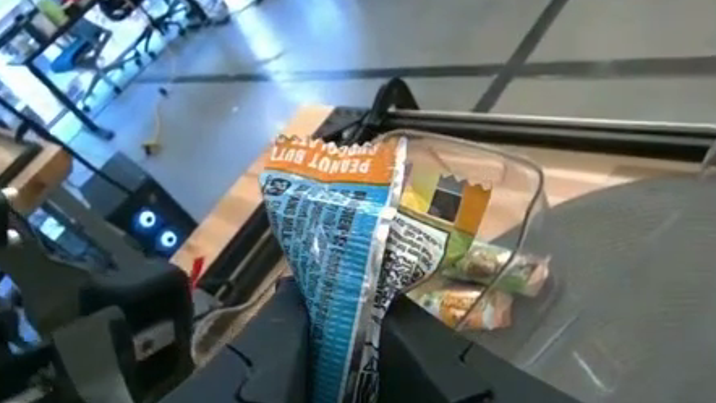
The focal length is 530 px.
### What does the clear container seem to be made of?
It seems to be made of transparent plastic.

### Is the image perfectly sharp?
No, it looks somewhat soft and blurry.

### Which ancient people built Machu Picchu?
The Inca built Machu Picchu in the 15th century.

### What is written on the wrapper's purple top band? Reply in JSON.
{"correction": "The wrapper's top band is orange, not purple", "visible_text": "PEANUT BUTT"}

### The point at [182, 154] is how far from the camera (m)? Use a full sentence.
Looking through the camera, the point at [182, 154] is about 3.09 m away.

### How far apart, point to point, are the point at [436, 13] and the bar at pixel [336, 251] (m)? Use a full sentence.
As the crow flies, the point at [436, 13] to the bar at pixel [336, 251] is 2.78 m.

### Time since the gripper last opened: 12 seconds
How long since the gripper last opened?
12 seconds

### I'd like to know which is nearer the camera: the point at [170, 243] or the bar at pixel [336, 251]. Use a full sentence.
Comparing the point at [170, 243] with the bar at pixel [336, 251], the nearer to the camera is the bar at pixel [336, 251].

### From the point at [170, 243], how far is the spot at pixel [483, 277] (m)? Use a full sentence.
Going straight from the point at [170, 243] to the spot at pixel [483, 277] covers 1.75 m.

